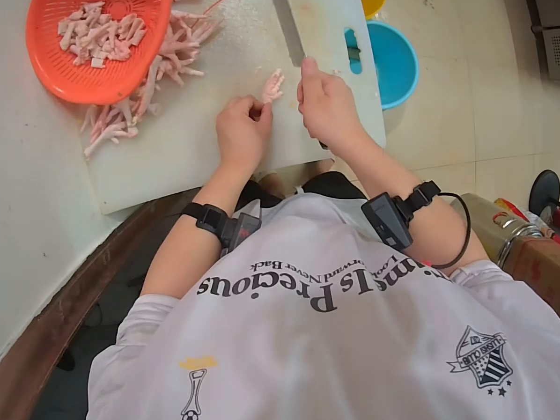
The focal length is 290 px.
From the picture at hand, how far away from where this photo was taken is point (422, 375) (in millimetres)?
146

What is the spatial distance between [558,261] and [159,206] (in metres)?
1.512

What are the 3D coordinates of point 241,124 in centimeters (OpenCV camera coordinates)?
(-5.8, -12.7, 40.8)

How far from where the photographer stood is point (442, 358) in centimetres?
15.3

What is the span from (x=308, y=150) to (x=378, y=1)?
71.6 cm

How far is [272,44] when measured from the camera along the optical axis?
17.89 inches

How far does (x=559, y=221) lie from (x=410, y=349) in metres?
2.534

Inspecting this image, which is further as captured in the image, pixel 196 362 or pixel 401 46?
pixel 401 46

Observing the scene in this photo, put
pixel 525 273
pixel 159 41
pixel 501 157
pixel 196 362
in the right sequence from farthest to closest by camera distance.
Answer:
1. pixel 501 157
2. pixel 525 273
3. pixel 159 41
4. pixel 196 362

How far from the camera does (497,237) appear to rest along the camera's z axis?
1.091 m

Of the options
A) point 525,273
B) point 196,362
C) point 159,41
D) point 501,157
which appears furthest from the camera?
point 501,157

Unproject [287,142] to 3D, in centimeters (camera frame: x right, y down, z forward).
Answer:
(1.2, -12.4, 51.5)

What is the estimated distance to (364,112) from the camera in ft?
1.630

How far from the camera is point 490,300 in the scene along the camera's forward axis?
0.733 feet

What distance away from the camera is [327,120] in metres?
0.339

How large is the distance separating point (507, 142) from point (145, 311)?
2061mm

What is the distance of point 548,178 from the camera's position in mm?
1482

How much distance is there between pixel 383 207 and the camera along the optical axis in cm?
31.2

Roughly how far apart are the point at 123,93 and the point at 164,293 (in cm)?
30.5

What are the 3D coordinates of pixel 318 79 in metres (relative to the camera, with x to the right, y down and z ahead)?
(0.045, -0.165, 0.335)

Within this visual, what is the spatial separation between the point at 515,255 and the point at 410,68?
3.022 feet

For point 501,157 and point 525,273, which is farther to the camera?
point 501,157

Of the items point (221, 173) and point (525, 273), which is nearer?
point (221, 173)
